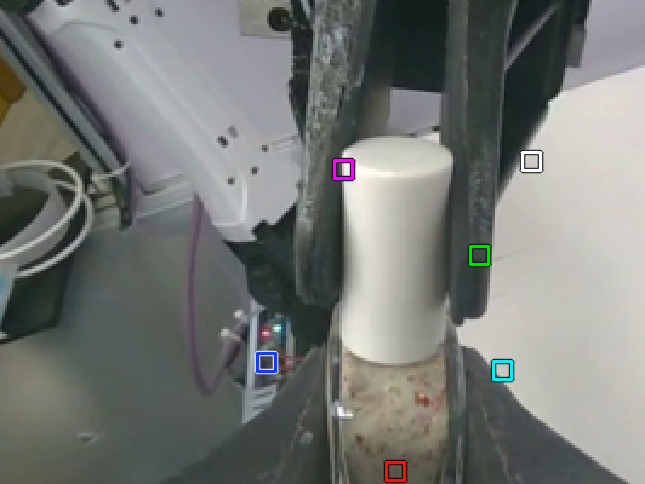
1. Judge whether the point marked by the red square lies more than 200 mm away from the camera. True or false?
false
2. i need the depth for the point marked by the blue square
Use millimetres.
652
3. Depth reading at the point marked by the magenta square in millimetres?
104
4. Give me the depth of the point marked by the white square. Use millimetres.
708
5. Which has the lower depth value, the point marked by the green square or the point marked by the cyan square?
point marked by the green square
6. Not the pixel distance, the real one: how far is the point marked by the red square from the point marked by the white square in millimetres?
639
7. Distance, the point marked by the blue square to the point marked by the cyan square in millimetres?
209
